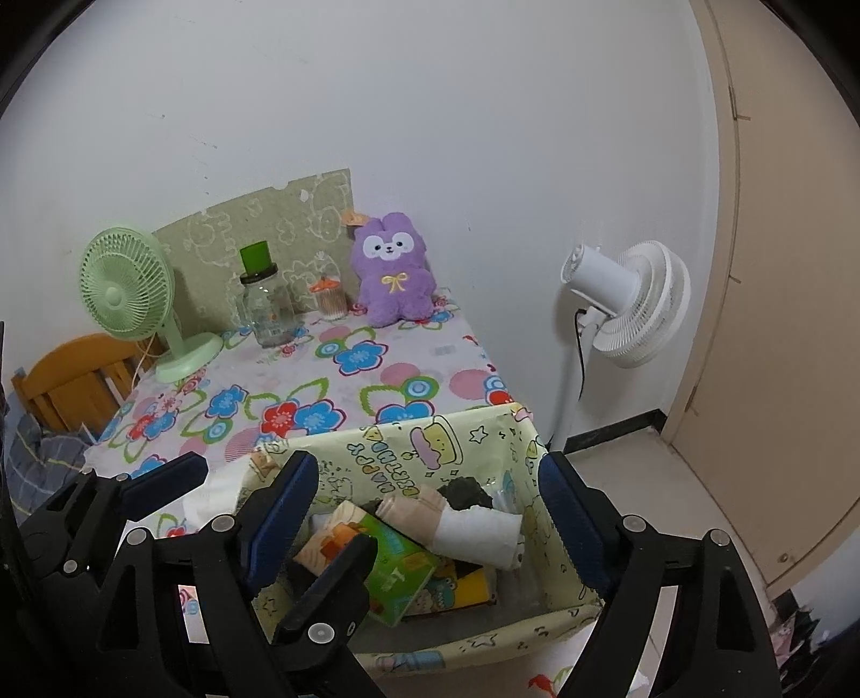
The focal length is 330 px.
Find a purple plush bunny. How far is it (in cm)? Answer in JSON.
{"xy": [389, 262], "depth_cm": 54.3}
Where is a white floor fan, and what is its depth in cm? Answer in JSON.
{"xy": [637, 296], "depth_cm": 54.9}
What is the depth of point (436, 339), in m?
0.509
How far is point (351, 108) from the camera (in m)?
0.472
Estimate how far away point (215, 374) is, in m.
0.503
